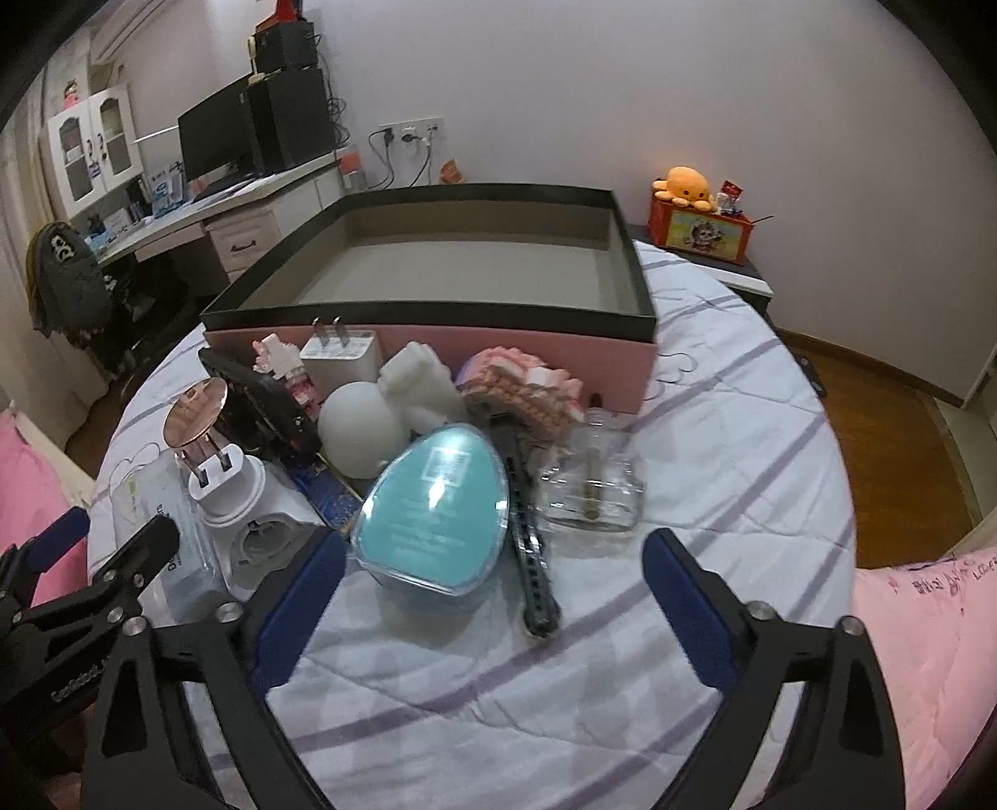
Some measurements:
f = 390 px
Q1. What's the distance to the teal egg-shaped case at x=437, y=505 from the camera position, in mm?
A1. Somewhere near 135 mm.

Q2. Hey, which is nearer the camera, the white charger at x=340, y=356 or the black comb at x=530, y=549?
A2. The black comb.

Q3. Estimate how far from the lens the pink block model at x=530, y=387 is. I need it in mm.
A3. 157 mm, roughly.

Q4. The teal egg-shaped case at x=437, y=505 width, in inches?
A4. Somewhere near 2.1 in.

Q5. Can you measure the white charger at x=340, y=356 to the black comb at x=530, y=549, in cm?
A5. 12.4 cm

